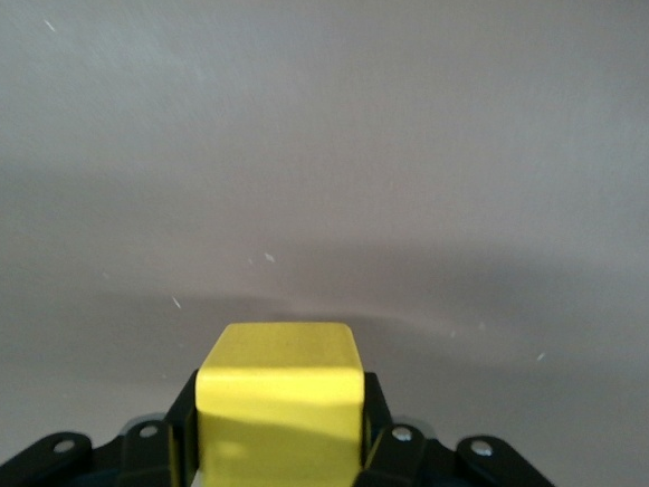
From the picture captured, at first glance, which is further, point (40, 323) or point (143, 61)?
point (40, 323)

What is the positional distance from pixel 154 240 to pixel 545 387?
218 millimetres

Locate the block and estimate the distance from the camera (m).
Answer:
(280, 404), 0.128 m

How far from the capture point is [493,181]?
209mm

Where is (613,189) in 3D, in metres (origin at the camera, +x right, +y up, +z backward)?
(0.140, 0.026, -0.210)

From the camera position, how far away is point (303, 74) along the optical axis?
0.199 meters

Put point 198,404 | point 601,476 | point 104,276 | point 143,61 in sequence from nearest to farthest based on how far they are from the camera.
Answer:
point 198,404
point 143,61
point 104,276
point 601,476

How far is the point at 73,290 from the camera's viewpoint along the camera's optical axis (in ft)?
0.719

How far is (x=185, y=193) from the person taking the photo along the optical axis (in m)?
0.210

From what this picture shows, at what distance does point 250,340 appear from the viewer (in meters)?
0.154

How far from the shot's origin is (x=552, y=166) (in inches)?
8.19

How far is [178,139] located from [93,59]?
5.3 cm

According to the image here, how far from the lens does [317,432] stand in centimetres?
12.9

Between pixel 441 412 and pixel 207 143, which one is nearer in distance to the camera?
pixel 207 143

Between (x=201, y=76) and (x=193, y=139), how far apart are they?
0.029 meters

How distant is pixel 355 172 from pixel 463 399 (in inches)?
5.26

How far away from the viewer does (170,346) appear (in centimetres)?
22.5

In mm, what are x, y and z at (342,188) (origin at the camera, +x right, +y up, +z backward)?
(9, 27, -210)
